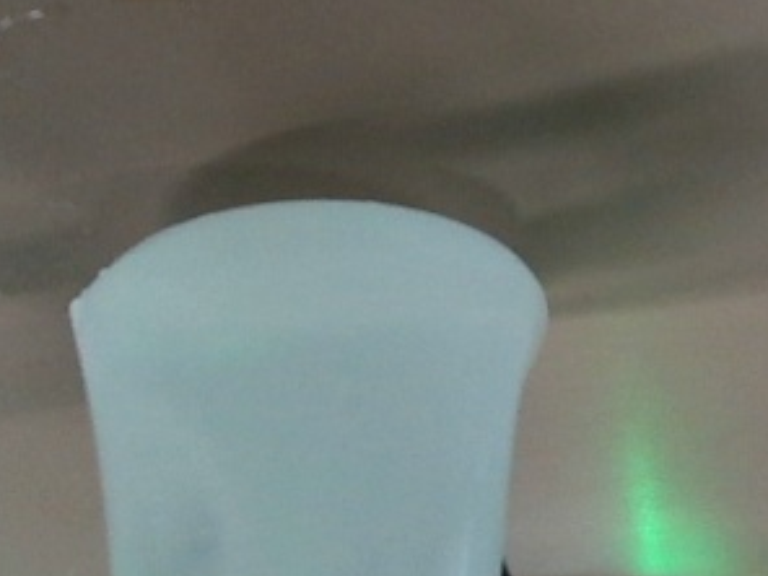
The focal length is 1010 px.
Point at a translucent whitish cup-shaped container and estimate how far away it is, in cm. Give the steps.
Location: (304, 369)
Opposite edges: (107, 513), (504, 513)
Size in pixels = 504 - 107 = 397 px
Actual size: about 4.9 cm
Distance from the camera = focal length * actual size / size in pixels = 1010 * 4.9 / 397 = 12.5 cm
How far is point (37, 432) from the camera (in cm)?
24.0
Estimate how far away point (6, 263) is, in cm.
15.6
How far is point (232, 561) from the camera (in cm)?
11.0
